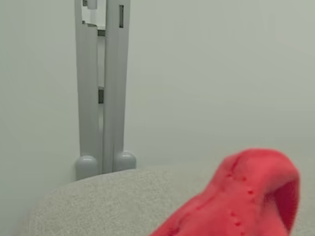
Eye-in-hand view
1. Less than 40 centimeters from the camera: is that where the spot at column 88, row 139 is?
no
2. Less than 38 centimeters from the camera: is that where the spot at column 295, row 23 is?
no
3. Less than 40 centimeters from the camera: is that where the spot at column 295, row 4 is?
no
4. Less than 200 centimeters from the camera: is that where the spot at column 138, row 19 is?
yes
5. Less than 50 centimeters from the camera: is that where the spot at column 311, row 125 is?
no
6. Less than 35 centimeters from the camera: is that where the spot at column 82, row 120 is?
no
